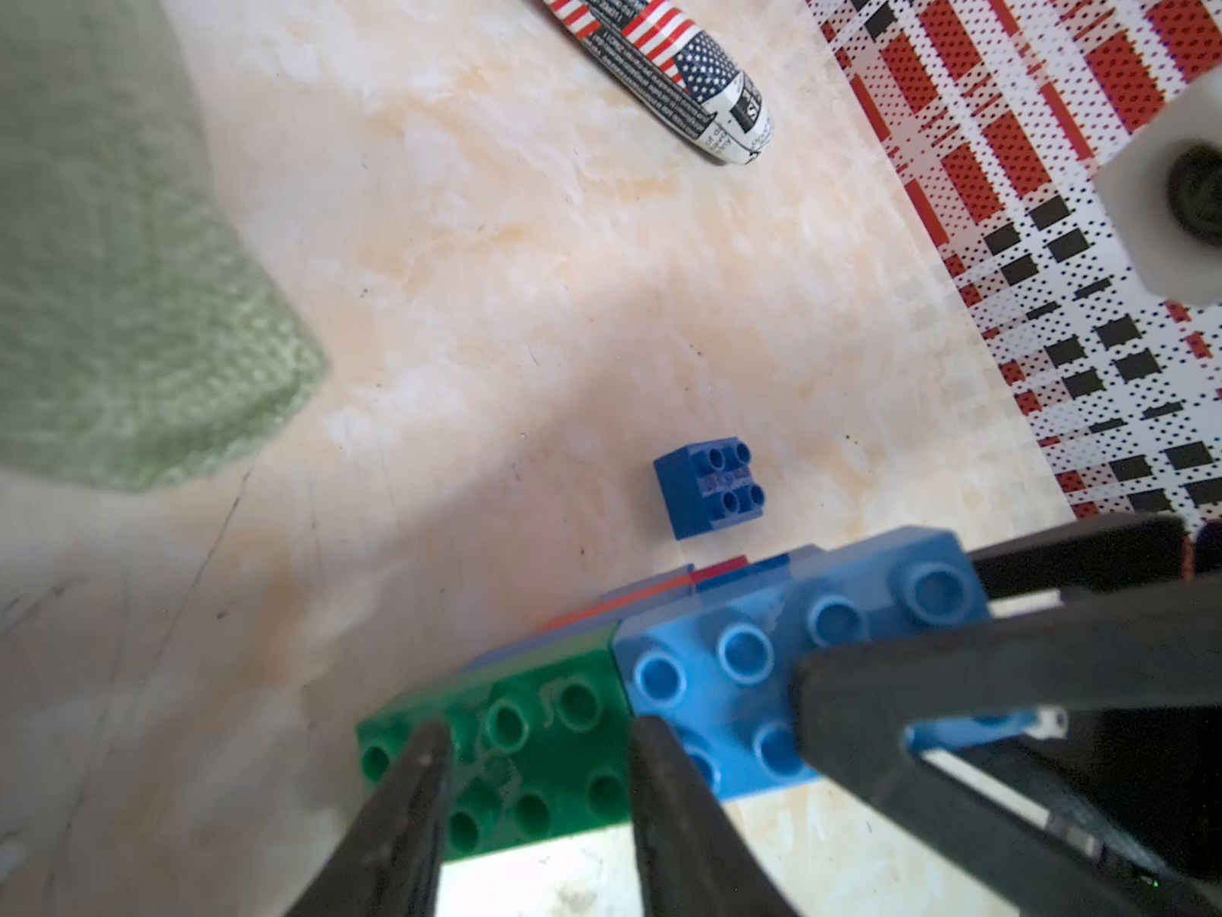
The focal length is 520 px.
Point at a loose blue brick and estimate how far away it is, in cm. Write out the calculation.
Pixel: (710, 484)
Edges: (663, 499), (751, 474)
Size in pixels = sqrt((751 - 663)^2 + (499 - 474)^2) = 91 px
Real size: about 3.6 cm
Distance from the camera = focal length * real size / size in pixels = 520 * 3.6 / 91 = 20.6 cm
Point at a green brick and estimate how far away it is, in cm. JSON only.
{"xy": [527, 785], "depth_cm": 10.6}
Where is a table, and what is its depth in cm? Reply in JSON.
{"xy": [512, 277], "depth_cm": 19.9}
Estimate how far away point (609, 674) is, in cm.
10.3
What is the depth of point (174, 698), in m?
0.116
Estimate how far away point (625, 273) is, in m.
0.232
